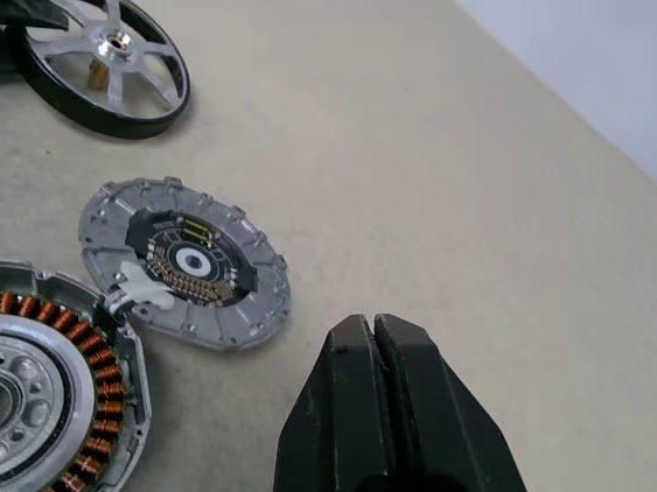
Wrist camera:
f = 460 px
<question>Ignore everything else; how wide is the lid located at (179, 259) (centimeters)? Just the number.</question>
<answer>8.9</answer>
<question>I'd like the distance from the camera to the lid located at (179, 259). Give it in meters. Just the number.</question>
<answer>0.190</answer>
